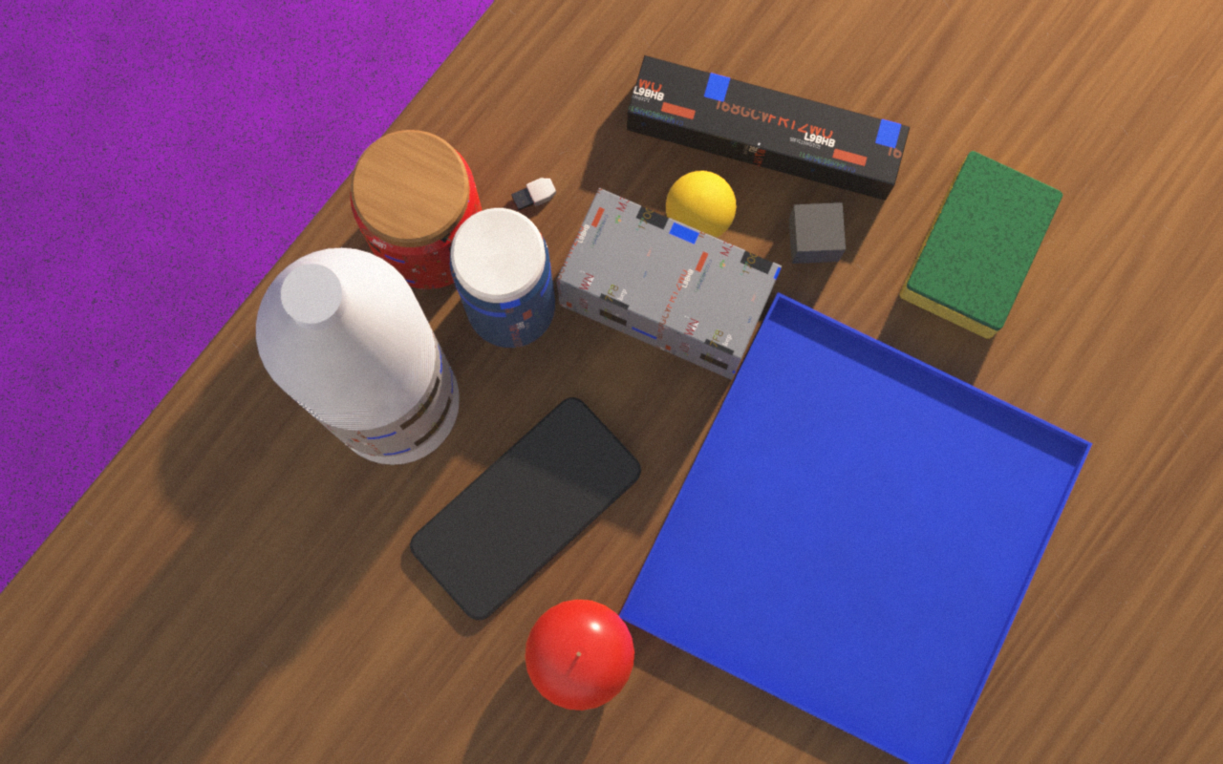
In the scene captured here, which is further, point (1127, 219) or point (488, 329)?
point (1127, 219)

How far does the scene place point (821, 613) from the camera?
105.4 cm

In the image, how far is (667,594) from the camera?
1056 mm

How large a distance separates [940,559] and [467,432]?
1.076 feet

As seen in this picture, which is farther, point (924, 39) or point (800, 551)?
point (924, 39)

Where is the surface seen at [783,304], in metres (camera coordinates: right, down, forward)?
(0.118, -0.053, 1.091)

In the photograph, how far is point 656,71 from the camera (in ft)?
3.558

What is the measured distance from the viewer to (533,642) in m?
1.004

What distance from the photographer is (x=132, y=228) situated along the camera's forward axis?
5.888 feet

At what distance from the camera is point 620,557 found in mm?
1063

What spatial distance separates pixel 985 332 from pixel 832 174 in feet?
0.490

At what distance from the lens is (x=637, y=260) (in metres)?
1.023

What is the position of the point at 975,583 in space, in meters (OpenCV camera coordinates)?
(0.241, 0.134, 1.058)

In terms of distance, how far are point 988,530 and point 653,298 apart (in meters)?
0.276

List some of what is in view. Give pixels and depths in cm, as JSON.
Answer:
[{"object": "jar", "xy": [504, 277], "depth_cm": 95.0}, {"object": "block", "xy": [817, 233], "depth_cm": 107.0}]

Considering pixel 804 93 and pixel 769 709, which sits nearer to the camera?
pixel 769 709

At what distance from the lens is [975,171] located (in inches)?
42.45

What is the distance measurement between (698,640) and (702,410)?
0.154 meters
